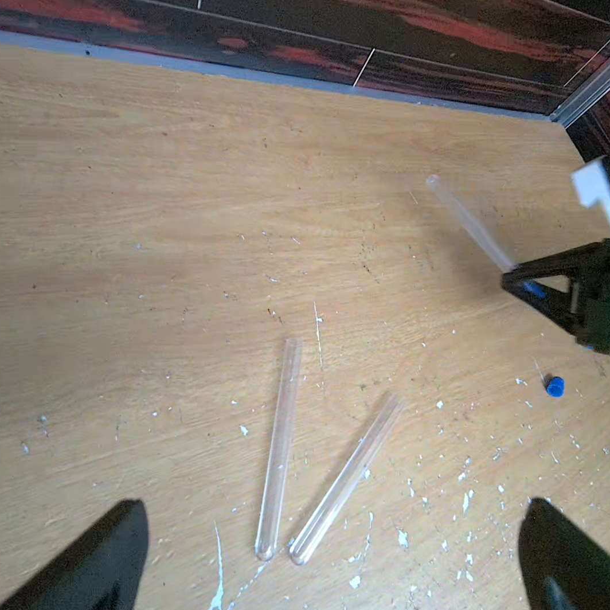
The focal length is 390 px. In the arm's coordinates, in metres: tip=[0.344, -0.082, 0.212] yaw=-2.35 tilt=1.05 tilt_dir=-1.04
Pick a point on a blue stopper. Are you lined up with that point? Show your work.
Blue stopper: pixel (555, 384)
Spot straight below the gripper: (203, 535)
Error right in the image ≈ 0.369 m
Error up in the image ≈ 0.141 m
Image right, in the arm's axes = (cos(yaw), sin(yaw)) = (cos(-2.35), sin(-2.35)) = (-0.703, -0.711)
Image up, in the arm's axes = (-sin(yaw), cos(yaw)) = (0.711, -0.703)
Move = error right × image right + error up × image up = 0.369 × (-0.703, -0.711) + 0.141 × (0.711, -0.703) = (-0.159, -0.361) m
New position = tip + move = (0.344, -0.082) + (-0.159, -0.361) = (0.185, -0.443) m
Distance to move = √((-0.159)² + (-0.361)²) = 0.394 m
Lined up (within 0.02 m)? 0.394 ≥ 0.02, so no
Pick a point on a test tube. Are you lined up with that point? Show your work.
Test tube: pixel (325, 513)
Spot straight below the gripper: (203, 535)
Error right in the image ≈ 0.088 m
Error up in the image ≈ 0.014 m
Image right, in the arm's axes = (cos(yaw), sin(yaw)) = (cos(-2.35), sin(-2.35)) = (-0.703, -0.711)
Image up, in the arm's axes = (-sin(yaw), cos(yaw)) = (0.711, -0.703)
Move = error right × image right + error up × image up = 0.088 × (-0.703, -0.711) + 0.014 × (0.711, -0.703) = (-0.052, -0.072) m
New position = tip + move = (0.344, -0.082) + (-0.052, -0.072) = (0.292, -0.154) m
Distance to move = √((-0.052)² + (-0.072)²) = 0.089 m
Lined up (within 0.02 m)? 0.089 ≥ 0.02, so no
